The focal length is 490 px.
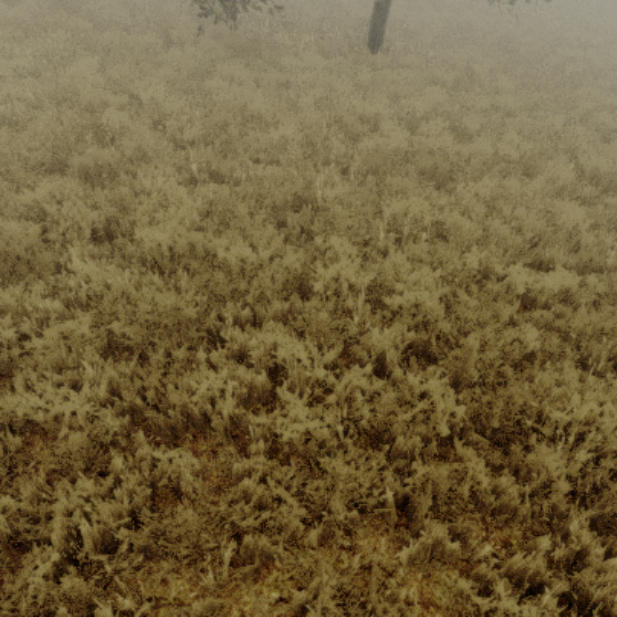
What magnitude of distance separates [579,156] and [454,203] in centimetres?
394

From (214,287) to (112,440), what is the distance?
171 centimetres

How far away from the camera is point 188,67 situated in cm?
1045

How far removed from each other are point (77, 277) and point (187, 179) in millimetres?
2397

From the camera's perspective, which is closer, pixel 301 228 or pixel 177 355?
pixel 177 355

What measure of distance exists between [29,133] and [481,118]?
830cm

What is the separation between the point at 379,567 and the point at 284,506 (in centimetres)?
88

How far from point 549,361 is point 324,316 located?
2291mm

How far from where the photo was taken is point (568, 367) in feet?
15.3

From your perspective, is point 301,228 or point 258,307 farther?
point 301,228

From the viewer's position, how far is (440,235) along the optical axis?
22.0ft

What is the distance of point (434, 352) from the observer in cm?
490

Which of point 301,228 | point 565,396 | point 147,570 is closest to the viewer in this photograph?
point 147,570

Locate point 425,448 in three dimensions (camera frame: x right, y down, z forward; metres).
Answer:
(0.97, 1.15, 3.82)

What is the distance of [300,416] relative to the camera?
3.82m

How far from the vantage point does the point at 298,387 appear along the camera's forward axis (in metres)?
4.08

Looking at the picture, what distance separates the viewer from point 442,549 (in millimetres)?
3231

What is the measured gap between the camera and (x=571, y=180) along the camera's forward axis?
26.0 ft

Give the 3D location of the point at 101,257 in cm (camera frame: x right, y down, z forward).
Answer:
(-220, -51, 573)

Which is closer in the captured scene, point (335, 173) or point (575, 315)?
point (575, 315)

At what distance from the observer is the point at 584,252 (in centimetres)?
618

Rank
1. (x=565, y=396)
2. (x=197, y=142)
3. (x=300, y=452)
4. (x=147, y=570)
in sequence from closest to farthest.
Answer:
1. (x=147, y=570)
2. (x=300, y=452)
3. (x=565, y=396)
4. (x=197, y=142)

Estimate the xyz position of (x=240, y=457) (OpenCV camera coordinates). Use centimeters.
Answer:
(-53, 122, 395)
